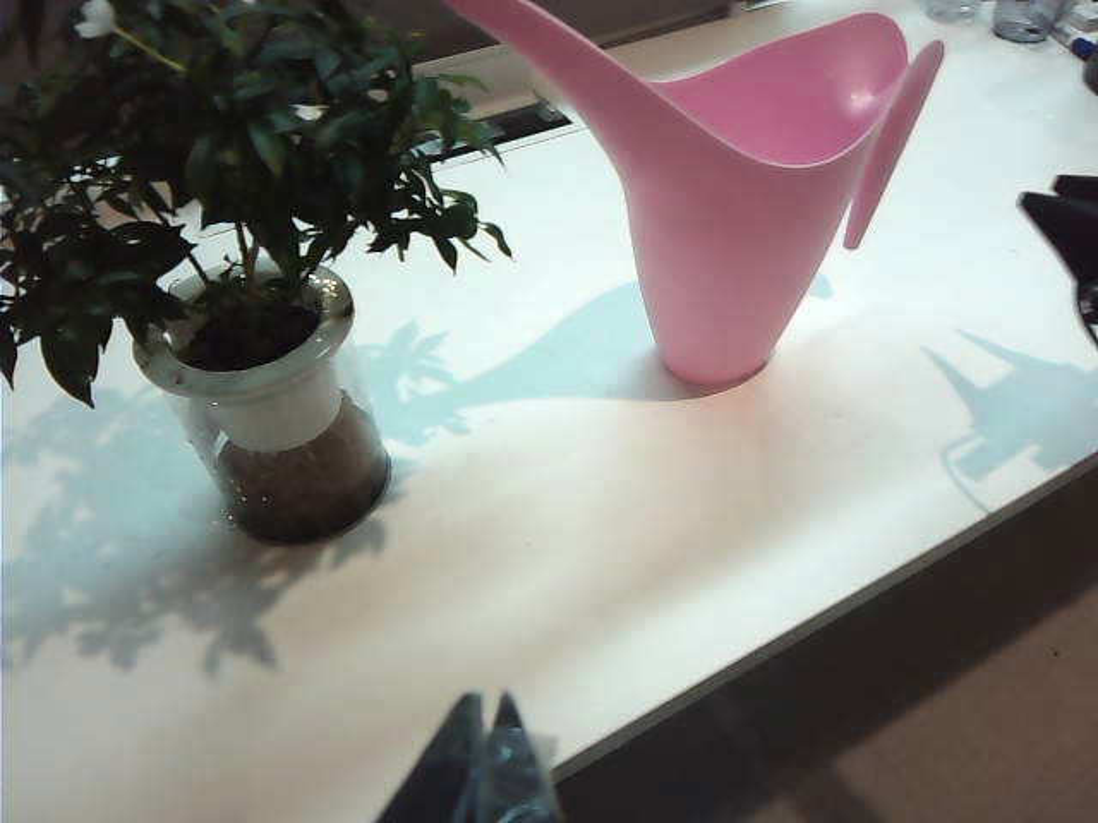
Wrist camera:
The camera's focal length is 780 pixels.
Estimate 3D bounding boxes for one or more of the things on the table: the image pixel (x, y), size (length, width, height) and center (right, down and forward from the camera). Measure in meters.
clear glass: [292, 444]; [0.104, 0.059, 0.137]; [-0.144, 0.011, 0.451] m

